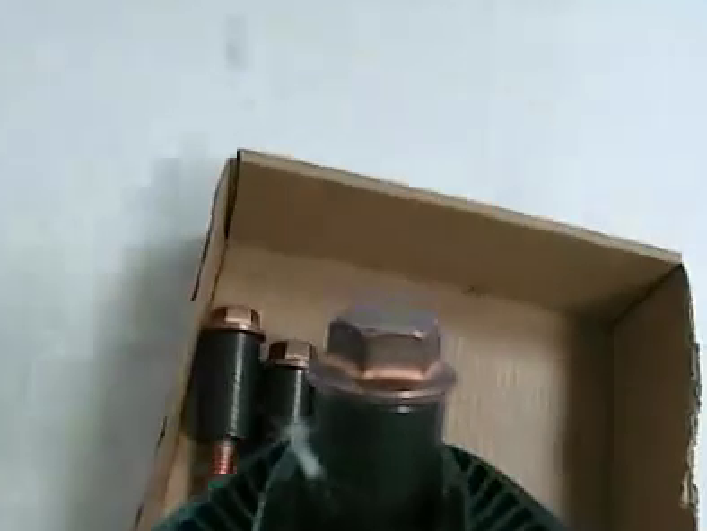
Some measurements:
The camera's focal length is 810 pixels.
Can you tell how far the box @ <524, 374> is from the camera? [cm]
28.3
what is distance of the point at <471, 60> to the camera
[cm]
34.4
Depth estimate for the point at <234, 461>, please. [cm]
24.6
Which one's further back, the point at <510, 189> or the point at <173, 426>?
point at <510, 189>
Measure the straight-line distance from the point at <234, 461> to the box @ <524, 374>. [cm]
10.6
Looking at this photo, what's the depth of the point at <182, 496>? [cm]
24.2
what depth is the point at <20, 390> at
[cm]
24.8
